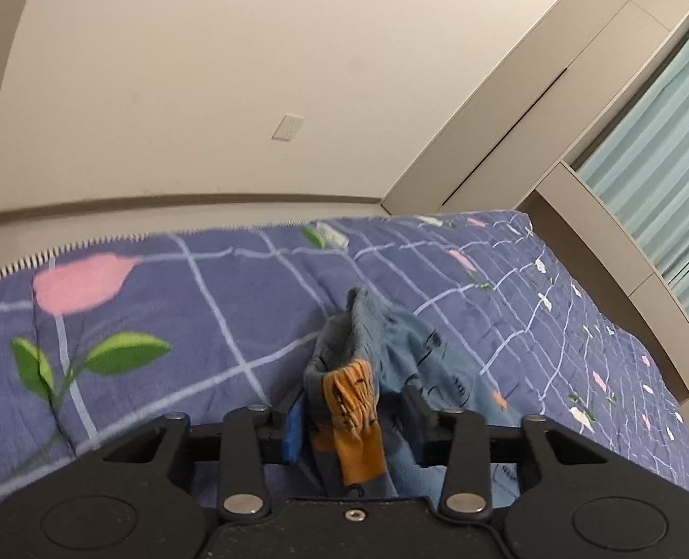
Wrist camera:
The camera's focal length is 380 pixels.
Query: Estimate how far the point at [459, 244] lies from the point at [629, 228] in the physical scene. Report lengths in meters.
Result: 1.980 m.
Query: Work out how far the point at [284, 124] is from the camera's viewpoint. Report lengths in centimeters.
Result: 114.9 cm.
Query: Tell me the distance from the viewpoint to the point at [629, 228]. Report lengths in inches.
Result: 68.9 in.
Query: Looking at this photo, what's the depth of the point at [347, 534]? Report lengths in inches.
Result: 2.1 in.
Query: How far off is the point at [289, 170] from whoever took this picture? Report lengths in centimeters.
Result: 136.0 cm.
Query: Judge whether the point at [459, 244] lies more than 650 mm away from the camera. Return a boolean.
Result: False
